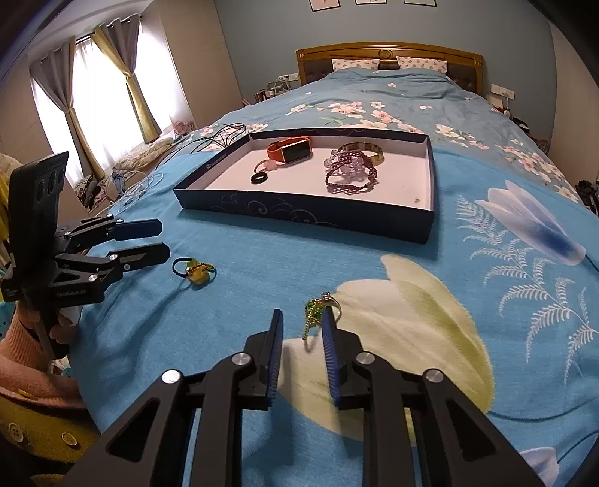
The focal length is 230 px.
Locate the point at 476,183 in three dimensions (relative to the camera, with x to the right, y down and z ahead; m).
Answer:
(0.208, -0.090, 0.202)

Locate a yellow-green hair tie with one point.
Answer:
(197, 272)

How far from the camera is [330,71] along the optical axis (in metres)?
1.643

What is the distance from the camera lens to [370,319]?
0.439 feet

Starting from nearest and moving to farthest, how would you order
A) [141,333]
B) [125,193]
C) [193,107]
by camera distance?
[141,333] → [125,193] → [193,107]

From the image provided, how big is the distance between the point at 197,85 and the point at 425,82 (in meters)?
2.257

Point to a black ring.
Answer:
(259,179)

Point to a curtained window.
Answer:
[86, 94]

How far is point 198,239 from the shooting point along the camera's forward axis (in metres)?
0.226

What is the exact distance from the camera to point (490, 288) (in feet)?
0.405

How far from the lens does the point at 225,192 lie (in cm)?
22.1

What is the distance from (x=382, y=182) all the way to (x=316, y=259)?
0.126 meters

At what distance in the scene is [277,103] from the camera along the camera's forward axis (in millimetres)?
1112

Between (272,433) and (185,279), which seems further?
(185,279)

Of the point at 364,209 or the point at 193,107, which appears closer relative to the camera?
the point at 364,209

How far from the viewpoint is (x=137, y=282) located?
20.0 cm

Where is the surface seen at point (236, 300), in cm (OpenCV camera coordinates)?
(-4.8, 3.0, 16.4)

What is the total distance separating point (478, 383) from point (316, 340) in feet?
0.341

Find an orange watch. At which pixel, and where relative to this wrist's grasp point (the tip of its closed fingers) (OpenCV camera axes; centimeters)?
(290, 150), offset (-1.5, -18.5, 16.0)

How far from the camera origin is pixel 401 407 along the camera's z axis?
5.2 cm

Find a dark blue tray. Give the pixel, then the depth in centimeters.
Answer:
[300,215], 20.2 centimeters

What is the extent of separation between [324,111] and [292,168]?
48.0cm
